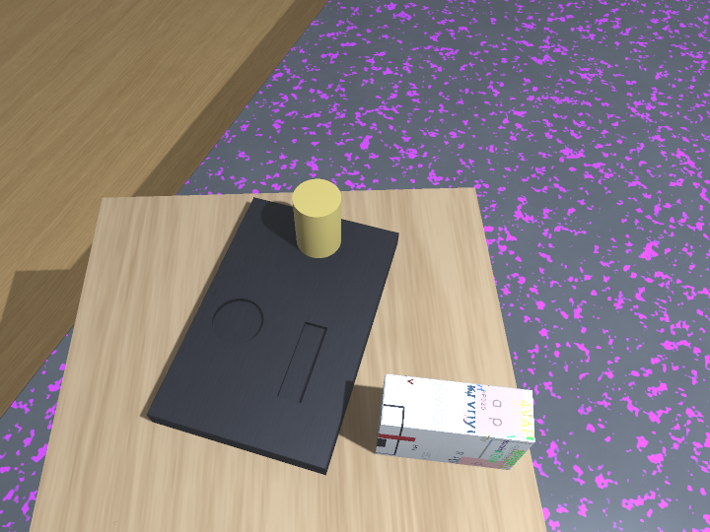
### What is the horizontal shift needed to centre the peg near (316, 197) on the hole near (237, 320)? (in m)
0.098

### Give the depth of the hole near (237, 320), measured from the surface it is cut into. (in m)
0.004

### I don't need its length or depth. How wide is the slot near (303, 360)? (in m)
0.018

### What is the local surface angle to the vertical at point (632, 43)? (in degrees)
90

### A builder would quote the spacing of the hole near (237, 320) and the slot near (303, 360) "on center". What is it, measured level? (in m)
0.061

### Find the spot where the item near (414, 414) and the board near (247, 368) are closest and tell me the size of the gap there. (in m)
0.023

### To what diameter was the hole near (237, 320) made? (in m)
0.040

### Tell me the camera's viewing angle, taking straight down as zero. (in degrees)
33

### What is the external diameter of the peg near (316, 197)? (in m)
0.038

